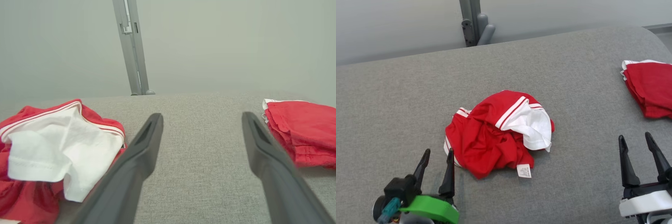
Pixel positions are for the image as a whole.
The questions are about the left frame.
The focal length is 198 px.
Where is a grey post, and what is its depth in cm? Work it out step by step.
Location: (127, 40)
Edges: (117, 28), (139, 24)
Size in pixels = √((139 − 117)² + (28 − 24)²) = 22 px
True size ≈ 7.3 cm
Depth = focal length × true size / size in pixels = 198 × 7.3 / 22 = 65.7 cm
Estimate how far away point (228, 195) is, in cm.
22.8
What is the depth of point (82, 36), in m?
0.659
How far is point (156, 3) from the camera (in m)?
0.638
